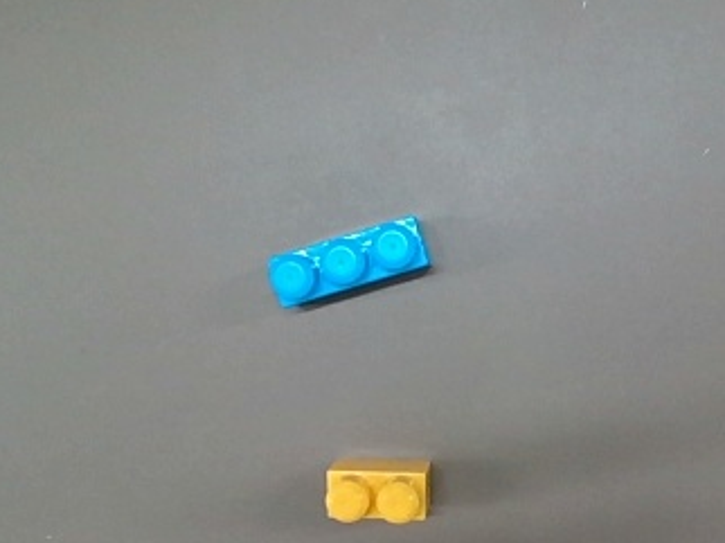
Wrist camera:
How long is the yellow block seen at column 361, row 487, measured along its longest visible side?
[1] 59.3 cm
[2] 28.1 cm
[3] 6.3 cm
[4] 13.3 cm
[3]

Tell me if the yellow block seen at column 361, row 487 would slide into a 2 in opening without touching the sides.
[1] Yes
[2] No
[1]

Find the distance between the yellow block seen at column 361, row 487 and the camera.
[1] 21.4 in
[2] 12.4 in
[1]

